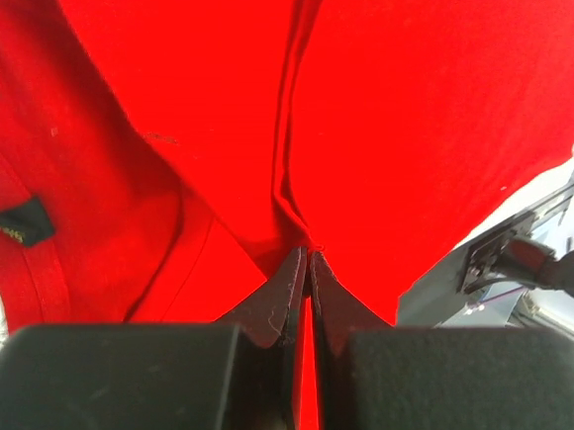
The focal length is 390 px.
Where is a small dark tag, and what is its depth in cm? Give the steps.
Position in the image: (25, 223)
Opposite edges: (16, 207), (34, 244)
Size in the image = √((34 - 16)² + (244 - 207)²) = 41 px
Real size ≈ 1.5 cm
Depth = focal length × real size / size in the image = 390 × 1.5 / 41 = 14.3 cm
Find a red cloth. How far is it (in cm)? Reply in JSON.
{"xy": [203, 123], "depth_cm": 16.9}
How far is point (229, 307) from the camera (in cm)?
22.5
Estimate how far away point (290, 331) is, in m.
0.072
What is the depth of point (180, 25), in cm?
14.7
